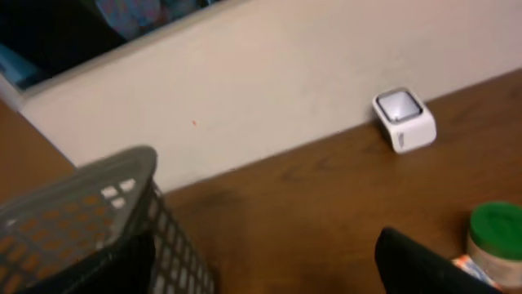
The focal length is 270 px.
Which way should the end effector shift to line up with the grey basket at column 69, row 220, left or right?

left

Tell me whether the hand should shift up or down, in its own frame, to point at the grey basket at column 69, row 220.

down

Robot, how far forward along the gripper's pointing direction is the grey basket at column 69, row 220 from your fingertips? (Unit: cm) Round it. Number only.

24

